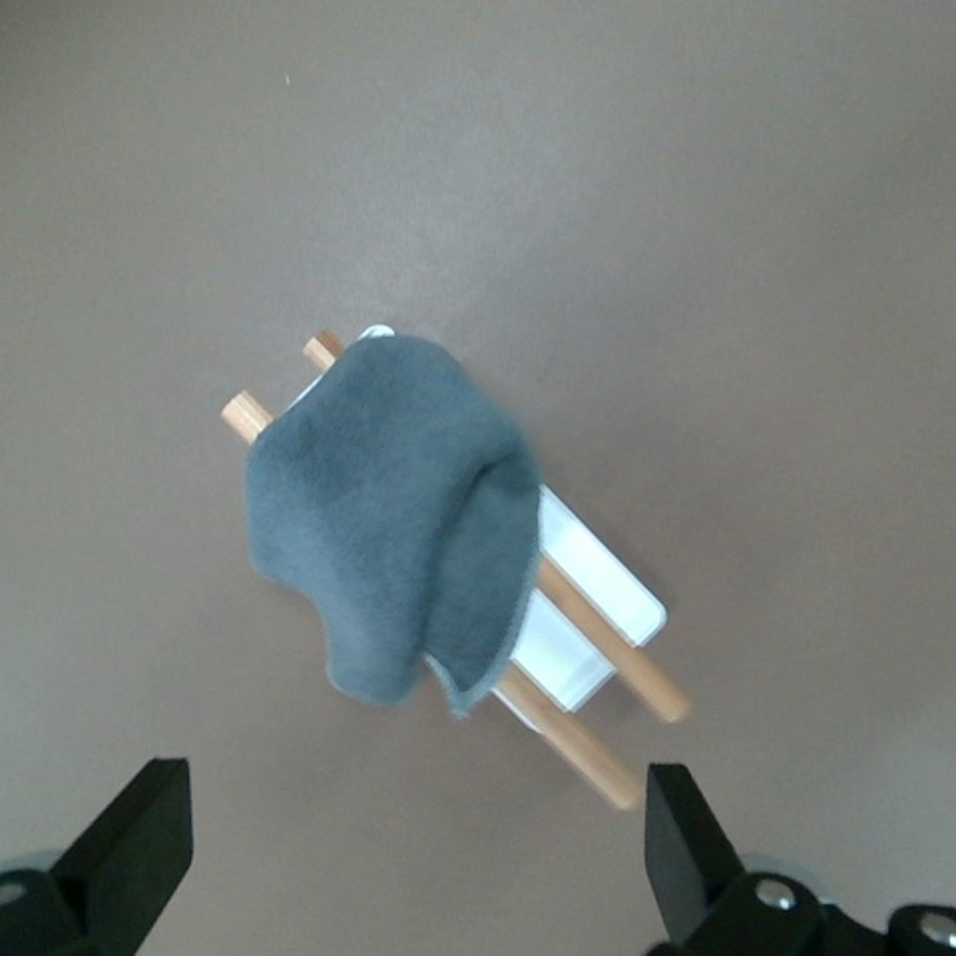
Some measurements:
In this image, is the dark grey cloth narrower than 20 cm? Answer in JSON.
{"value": true}

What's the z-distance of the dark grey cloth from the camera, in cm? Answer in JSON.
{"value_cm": 30.1}

